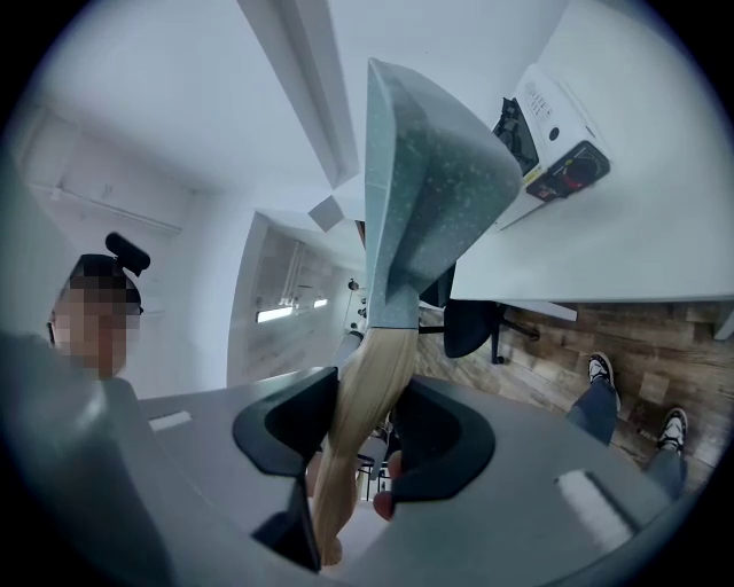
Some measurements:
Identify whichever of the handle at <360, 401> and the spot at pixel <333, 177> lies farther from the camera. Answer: the spot at pixel <333, 177>
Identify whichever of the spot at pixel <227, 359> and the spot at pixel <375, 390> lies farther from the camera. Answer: the spot at pixel <227, 359>
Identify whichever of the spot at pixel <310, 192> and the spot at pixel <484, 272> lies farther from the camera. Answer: the spot at pixel <310, 192>
